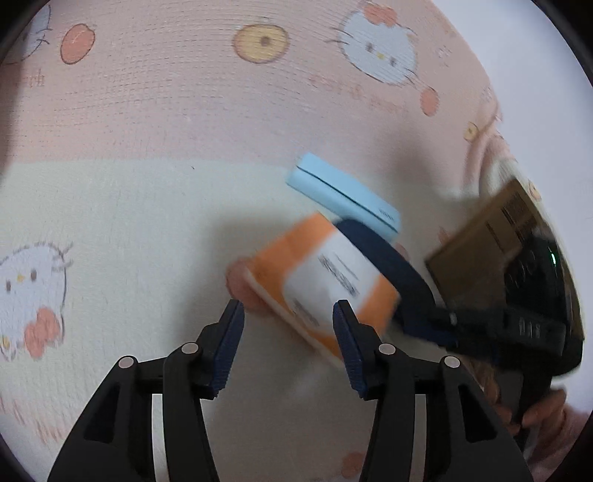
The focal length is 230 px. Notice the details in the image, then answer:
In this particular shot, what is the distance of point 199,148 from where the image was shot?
9.15 inches

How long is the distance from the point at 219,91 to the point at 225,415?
31.5 centimetres

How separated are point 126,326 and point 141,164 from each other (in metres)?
0.169

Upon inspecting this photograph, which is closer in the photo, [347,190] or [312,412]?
[312,412]

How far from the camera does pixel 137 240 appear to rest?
0.511 ft

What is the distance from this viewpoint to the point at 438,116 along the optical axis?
0.352m

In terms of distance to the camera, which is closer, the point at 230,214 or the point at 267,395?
the point at 267,395

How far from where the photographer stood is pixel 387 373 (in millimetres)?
65

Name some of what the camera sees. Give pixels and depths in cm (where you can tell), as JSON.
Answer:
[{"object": "cardboard box", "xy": [492, 237]}, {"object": "blue case", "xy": [345, 196], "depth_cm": 25.7}, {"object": "navy case", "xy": [385, 260], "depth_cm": 21.9}]

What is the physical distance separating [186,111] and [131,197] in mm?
121

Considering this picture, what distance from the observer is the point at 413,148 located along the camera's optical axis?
369 millimetres

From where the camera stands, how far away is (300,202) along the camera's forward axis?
25.4 cm

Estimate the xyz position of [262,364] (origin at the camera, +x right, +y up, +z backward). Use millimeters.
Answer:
(-23, -85, -149)

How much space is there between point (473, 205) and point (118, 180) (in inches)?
27.95

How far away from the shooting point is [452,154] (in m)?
0.420

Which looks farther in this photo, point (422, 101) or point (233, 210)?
point (422, 101)

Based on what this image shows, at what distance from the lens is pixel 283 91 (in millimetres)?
240

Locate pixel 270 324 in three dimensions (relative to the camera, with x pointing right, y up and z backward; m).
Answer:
(-0.018, -0.059, -0.169)
